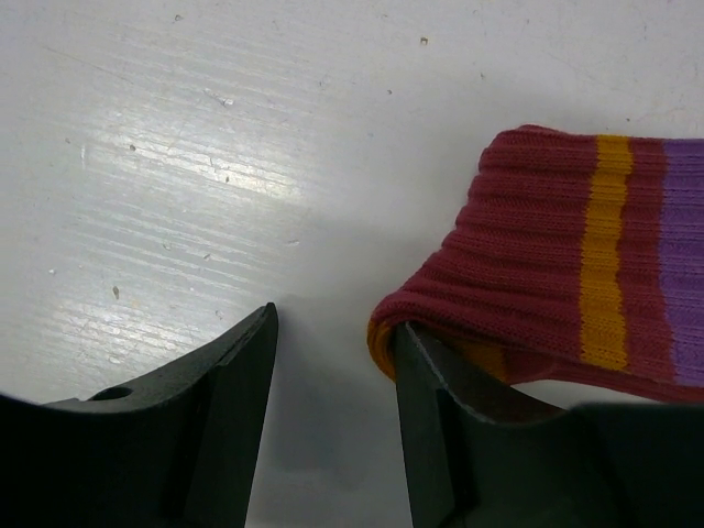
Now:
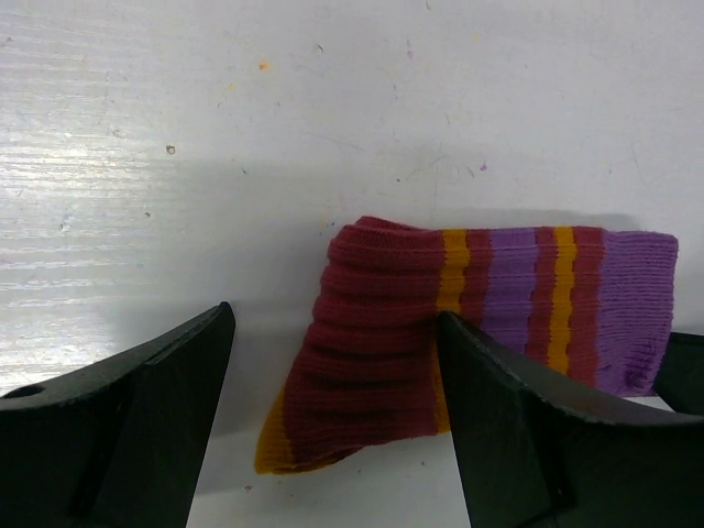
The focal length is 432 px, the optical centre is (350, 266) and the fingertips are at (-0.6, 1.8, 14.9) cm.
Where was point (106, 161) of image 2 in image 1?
[368, 39]
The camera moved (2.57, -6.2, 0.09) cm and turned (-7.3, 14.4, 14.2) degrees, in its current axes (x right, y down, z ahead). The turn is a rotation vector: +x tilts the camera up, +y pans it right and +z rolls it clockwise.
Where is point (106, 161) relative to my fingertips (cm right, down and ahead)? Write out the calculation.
In image 1: (368, 39)
Lens distortion: small
Corrected for the turn = (368, 39) rotated by (7.3, -14.4, -14.2) degrees = (184, -30)
Shift in y = -30 - 161 = -191 px
Pixels from centre = -30 - 266 = -296 px
Depth = (focal length * move down - pixels from centre * move ahead) / shift = (432 * (-6.2) - (-296) * 0.09) / (-191) = (-2678.4 - (-26.64)) / (-191) = -2651.76 / (-191) = 13.9 cm
Right of the camera ≈ -8.0 cm
Down from the camera ≈ -3.4 cm
From the fingertips = (right, down, depth) - fingertips = (-8.0, -3.4, 13.9) - (-0.6, 1.8, 14.9) = (-7.4, -5.2, -1.0) cm
If I closed now, would that point be between the fingertips? no
